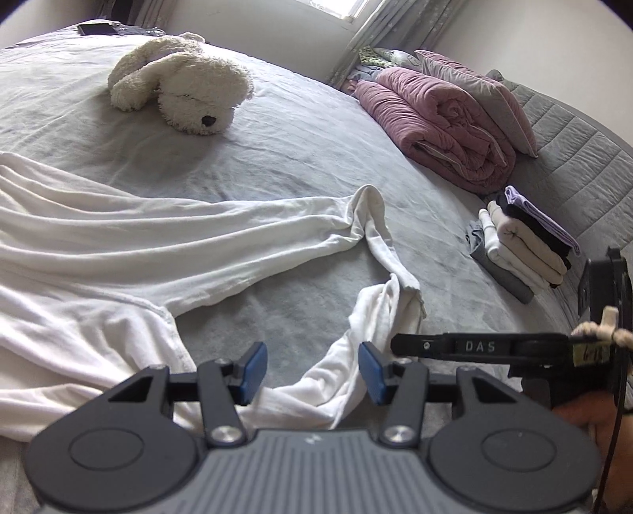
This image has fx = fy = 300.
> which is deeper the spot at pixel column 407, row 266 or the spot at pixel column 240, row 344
the spot at pixel column 407, row 266
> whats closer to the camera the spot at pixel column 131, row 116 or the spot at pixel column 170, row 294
the spot at pixel column 170, row 294
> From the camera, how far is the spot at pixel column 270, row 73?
861 mm
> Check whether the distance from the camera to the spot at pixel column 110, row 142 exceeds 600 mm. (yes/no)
no
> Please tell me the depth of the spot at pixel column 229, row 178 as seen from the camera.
312 mm
